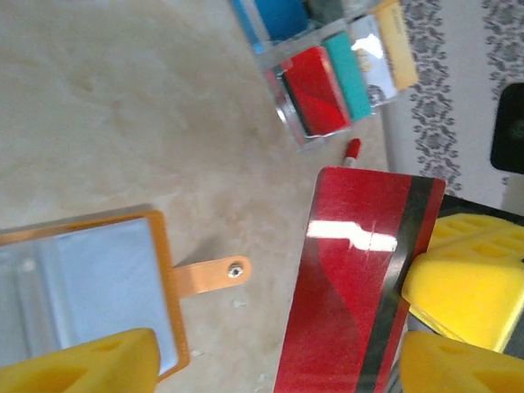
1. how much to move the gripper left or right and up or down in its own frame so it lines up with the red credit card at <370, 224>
2.6cm right, then 2.6cm up
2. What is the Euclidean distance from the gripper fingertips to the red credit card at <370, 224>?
4.3cm
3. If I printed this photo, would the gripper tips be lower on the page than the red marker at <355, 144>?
yes
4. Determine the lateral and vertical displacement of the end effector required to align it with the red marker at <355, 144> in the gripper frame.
10.5cm right, then 5.0cm down
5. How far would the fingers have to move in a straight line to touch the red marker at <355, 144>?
43.1cm
